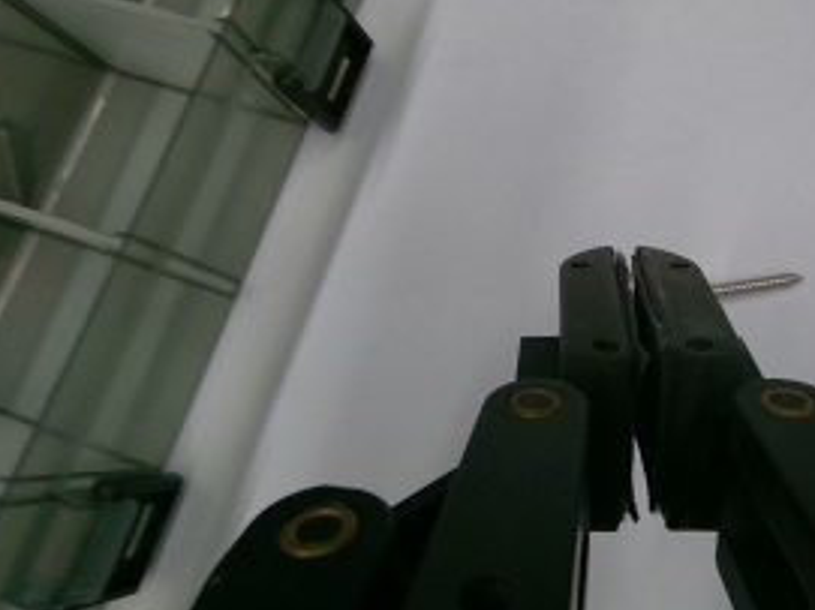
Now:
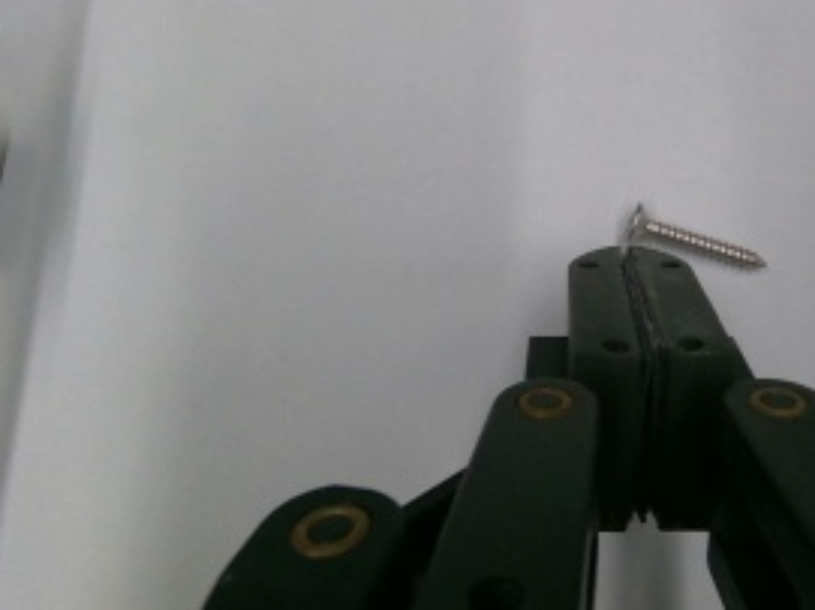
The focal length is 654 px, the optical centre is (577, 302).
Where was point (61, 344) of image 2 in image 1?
[379, 192]
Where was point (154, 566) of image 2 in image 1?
[407, 347]
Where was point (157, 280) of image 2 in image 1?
[448, 167]
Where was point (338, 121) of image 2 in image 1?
[589, 89]
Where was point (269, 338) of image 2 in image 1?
[511, 221]
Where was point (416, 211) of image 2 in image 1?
[628, 162]
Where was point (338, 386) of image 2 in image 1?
[550, 264]
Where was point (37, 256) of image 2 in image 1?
[376, 134]
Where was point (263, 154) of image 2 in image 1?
[534, 100]
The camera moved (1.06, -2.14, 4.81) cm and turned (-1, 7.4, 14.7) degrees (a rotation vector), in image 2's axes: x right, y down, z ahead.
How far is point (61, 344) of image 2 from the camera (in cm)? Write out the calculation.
Match in image 1: (379, 192)
Lens distortion: small
With the camera's turn undone = (379, 192) rotated by (1, -7.4, -14.7) degrees = (258, 242)
Parallax in x = 258 - 61 = 197 px
Pixels from centre = 258 - 577 = -319 px
Depth = (focal length * move right - pixels from centre * move ahead) / parallax = (654 * 1.06 - (-319) * 4.81) / 197 = (693.24 - (-1534.39)) / 197 = 2227.63 / 197 = 11.3 cm
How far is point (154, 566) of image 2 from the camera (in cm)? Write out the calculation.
Match in image 1: (407, 347)
Lens distortion: small
With the camera's turn undone = (407, 347) rotated by (1, -7.4, -14.7) degrees = (331, 392)
Parallax in x = 331 - 154 = 177 px
Pixels from centre = 331 - 577 = -246 px
Depth = (focal length * move right - pixels from centre * move ahead) / parallax = (654 * 1.06 - (-246) * 4.81) / 177 = (693.24 - (-1183.26)) / 177 = 1876.5 / 177 = 10.6 cm
